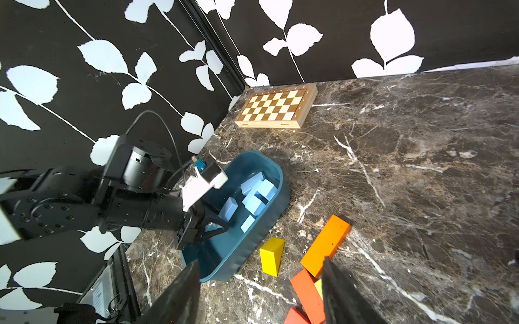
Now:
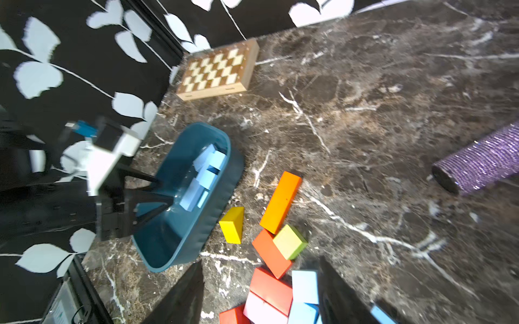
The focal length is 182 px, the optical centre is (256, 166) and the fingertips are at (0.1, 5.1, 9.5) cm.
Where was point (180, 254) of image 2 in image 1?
[219, 272]
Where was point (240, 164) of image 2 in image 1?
[287, 197]
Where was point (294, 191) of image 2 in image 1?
[341, 238]
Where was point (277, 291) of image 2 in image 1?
out of view
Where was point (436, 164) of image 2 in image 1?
out of view
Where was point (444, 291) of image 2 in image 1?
out of view
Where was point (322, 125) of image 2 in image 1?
[378, 176]
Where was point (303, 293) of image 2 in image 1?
out of view
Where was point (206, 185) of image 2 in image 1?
[251, 210]
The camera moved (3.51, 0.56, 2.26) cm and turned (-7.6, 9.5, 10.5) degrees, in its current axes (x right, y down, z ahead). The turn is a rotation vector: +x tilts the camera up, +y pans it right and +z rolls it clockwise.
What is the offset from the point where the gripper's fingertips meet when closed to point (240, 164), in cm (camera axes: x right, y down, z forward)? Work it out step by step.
Same point in image 1: (287, 197)
Lens distortion: small
Corrected for the turn = (287, 197) rotated by (7.6, -9.5, -10.5) degrees = (259, 169)
Shift in x = 259 - 240 = 19 px
Pixels from centre = 259 - 256 = 3 px
Depth = (focal length × move right - pixels from centre × move ahead) / shift = (182 × 3.51 - 3 × 2.26) / 19 = (638.82 - 6.78) / 19 = 632.04 / 19 = 33.3 cm
Right of the camera = (x - centre x) × depth / focal length = (240 - 256) × 33.3 / 182 = -2.9 cm
Down from the camera = (y - centre y) × depth / focal length = (164 - 166) × 33.3 / 182 = -0.4 cm
Offset = (right, down, depth) - fingertips = (-2.9, -0.4, 33.3) - (0.1, 5.1, 9.5) = (-3.0, -5.5, 23.8) cm
Is that point where the fingertips would close? no
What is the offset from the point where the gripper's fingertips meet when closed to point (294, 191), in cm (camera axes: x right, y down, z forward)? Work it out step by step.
Same point in image 1: (341, 238)
Lens distortion: small
Corrected for the turn = (341, 238) rotated by (7.6, -9.5, -10.5) degrees = (313, 196)
Shift in x = 313 - 294 = 19 px
Pixels from centre = 313 - 256 = 57 px
Depth = (focal length × move right - pixels from centre × move ahead) / shift = (182 × 3.51 - 57 × 2.26) / 19 = (638.82 - 128.82) / 19 = 510 / 19 = 26.8 cm
Right of the camera ≈ 5.5 cm
Down from the camera ≈ 3.5 cm
Offset = (right, down, depth) - fingertips = (5.5, 3.5, 26.8) - (0.1, 5.1, 9.5) = (5.4, -1.6, 17.3) cm
Is that point where the fingertips would close? no
